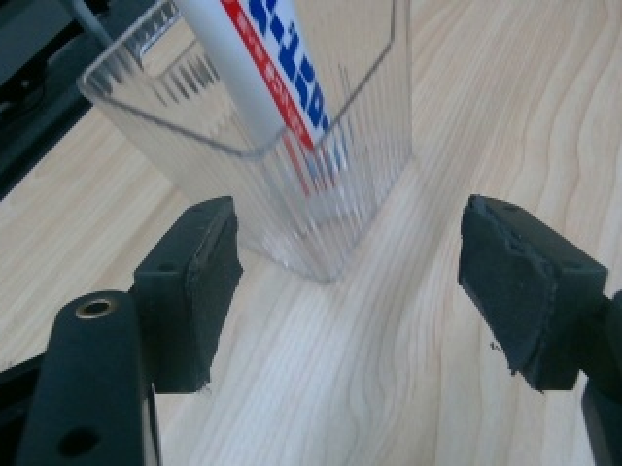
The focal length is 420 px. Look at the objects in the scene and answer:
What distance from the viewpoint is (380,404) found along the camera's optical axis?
7.15 inches

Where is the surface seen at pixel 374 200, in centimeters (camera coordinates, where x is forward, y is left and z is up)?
(22.2, -3.3, 1.7)

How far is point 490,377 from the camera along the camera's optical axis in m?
0.17

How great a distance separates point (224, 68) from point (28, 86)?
6.313ft

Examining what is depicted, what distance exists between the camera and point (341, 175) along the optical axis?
18.0 cm

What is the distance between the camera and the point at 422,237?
218 millimetres

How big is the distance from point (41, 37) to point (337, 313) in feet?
5.14

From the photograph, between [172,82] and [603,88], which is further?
[603,88]

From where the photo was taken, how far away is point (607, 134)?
22.1cm

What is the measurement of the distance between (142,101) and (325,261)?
0.11 metres

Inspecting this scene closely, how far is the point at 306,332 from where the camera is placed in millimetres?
208

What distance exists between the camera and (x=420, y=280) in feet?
0.68

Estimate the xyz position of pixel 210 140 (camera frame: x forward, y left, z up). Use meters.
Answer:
(0.138, 0.032, 0.030)

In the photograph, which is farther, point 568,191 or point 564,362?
point 568,191

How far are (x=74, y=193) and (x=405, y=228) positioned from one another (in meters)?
0.24

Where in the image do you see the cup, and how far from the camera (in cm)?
(298, 166), 15.1 cm

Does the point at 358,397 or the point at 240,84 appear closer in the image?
the point at 240,84

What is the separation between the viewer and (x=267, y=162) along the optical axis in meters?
0.14
